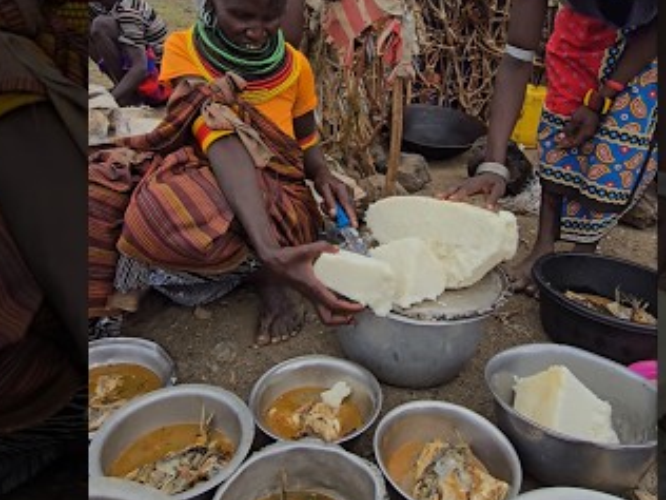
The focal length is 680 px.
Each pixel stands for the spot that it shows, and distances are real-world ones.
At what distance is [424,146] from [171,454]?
104 centimetres

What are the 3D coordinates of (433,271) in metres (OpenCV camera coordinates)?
(0.19, 0.03, 1.25)

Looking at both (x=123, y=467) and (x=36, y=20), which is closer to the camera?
(x=36, y=20)

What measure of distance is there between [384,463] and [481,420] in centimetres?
19

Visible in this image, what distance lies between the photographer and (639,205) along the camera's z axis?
3.76ft

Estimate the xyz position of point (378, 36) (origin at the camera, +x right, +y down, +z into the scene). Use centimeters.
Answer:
(10, -47, 143)

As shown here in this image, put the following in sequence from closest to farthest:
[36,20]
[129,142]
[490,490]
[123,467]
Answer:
[36,20] < [123,467] < [490,490] < [129,142]

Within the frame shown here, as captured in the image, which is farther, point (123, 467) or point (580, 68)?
point (580, 68)

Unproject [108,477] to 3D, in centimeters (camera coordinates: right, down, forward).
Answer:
(-28, 28, 91)

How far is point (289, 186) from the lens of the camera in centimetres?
155

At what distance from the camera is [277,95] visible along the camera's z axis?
157 cm

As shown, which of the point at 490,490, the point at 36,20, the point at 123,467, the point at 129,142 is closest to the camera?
the point at 36,20

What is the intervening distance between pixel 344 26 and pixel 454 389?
0.77 m

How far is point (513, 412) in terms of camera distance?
118 cm

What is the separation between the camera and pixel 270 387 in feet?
3.85

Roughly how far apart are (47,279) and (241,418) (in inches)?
19.6

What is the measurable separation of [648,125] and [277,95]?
2.94 feet

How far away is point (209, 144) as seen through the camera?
1.50 m

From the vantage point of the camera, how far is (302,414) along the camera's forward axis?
122 cm

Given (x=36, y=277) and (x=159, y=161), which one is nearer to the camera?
(x=36, y=277)

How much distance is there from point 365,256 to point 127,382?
1.62ft

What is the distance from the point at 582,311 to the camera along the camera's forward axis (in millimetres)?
1173

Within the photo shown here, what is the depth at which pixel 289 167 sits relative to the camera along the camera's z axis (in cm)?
157
